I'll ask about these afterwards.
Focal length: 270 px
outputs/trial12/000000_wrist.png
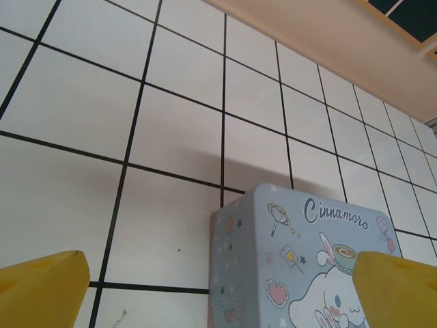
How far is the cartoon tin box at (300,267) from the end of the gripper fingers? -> 0.122 m.
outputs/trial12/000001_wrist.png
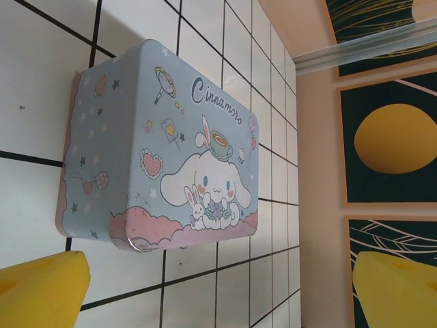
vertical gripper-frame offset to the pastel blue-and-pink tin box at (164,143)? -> 0.009 m up.
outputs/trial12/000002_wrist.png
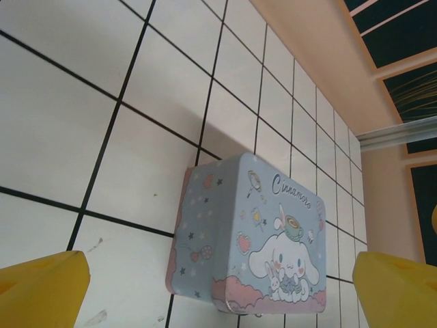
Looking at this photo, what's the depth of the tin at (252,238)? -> 0.222 m.
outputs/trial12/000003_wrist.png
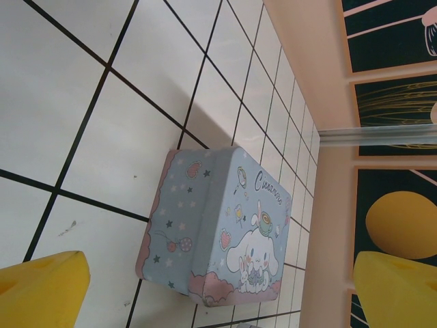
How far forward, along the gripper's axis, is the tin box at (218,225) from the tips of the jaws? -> 0.096 m.
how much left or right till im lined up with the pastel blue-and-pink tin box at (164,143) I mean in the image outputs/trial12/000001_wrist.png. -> 0.035 m left.
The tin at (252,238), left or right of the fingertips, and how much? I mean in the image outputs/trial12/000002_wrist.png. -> 0.027 m right.
